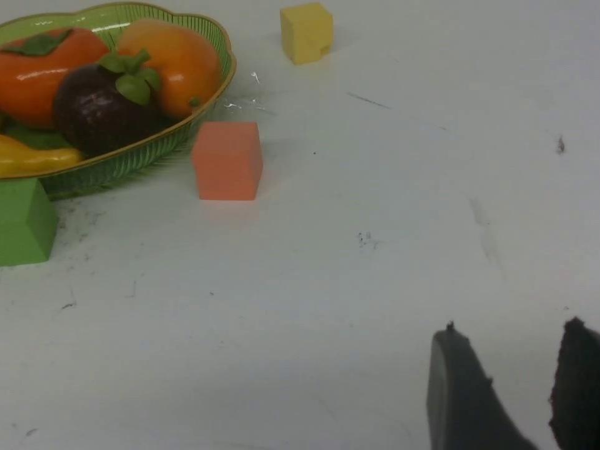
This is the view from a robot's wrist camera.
**Question:** Would the eggplant mostly fit inside a crop of the image's right half?
**Answer:** no

**Question:** Imagine wiping the image blank with a sideways stroke beginning at the left border. Does the eggplant vanish ahead of the centre point?
**Answer:** yes

